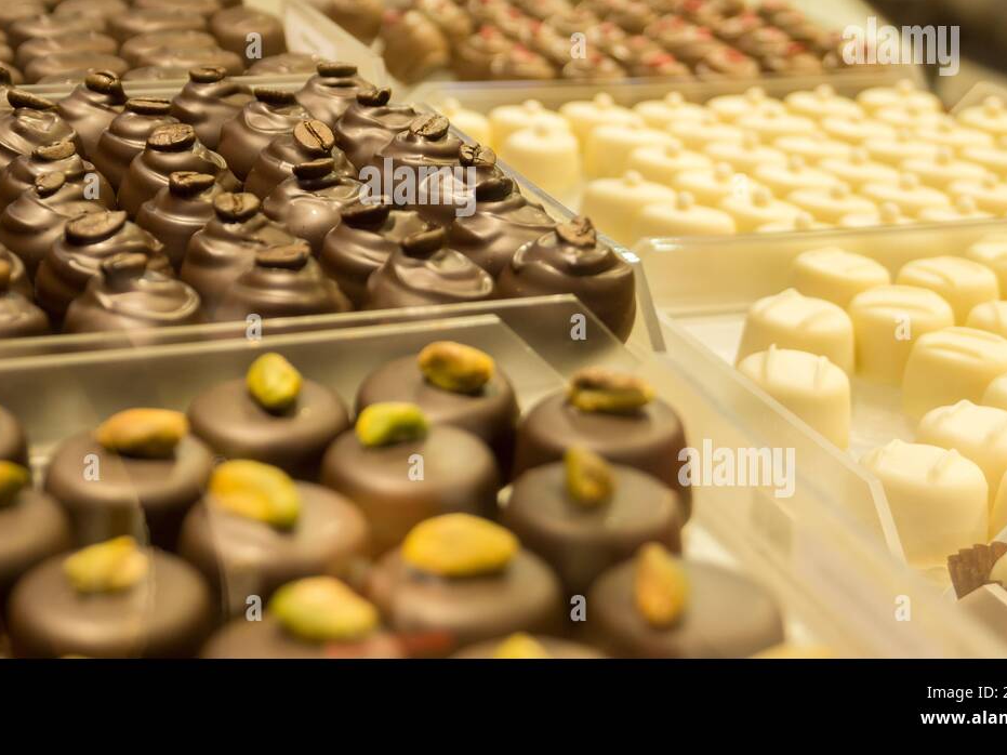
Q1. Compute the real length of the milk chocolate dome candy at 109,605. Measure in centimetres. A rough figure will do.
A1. I'd say 3 cm.

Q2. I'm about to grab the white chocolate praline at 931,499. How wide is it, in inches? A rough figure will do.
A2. I'd say 1 in.

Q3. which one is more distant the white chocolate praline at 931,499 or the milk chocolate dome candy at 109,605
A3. I'd go with the white chocolate praline.

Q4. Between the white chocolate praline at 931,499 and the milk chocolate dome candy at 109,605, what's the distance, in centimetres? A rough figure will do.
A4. 16 cm

